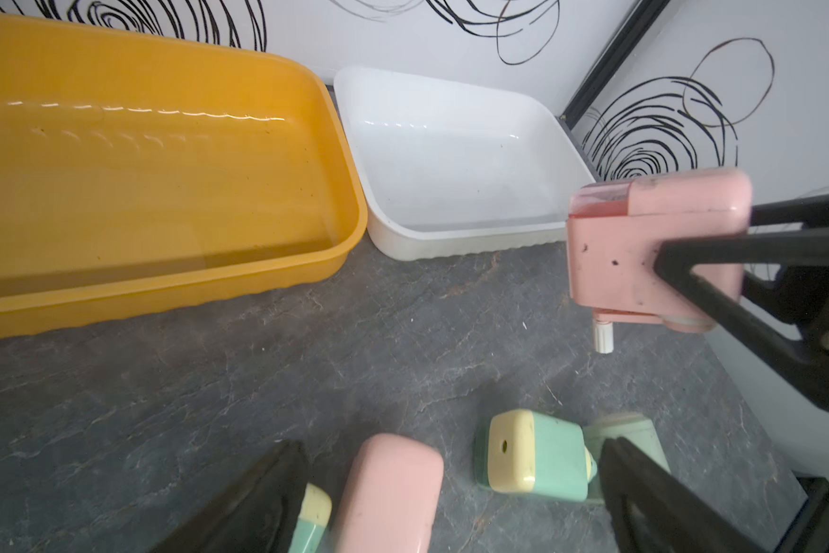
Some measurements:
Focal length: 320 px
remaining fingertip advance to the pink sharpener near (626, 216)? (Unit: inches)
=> 3.6 inches.
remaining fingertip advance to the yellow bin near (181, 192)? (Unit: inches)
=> 9.6 inches.
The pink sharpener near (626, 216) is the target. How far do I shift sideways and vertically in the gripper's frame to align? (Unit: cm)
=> Right: 8.9 centimeters and up: 3.9 centimeters.
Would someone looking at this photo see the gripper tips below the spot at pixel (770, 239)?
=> Yes.
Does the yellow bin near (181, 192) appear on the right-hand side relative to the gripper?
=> No.
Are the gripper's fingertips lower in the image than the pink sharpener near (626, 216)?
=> Yes.
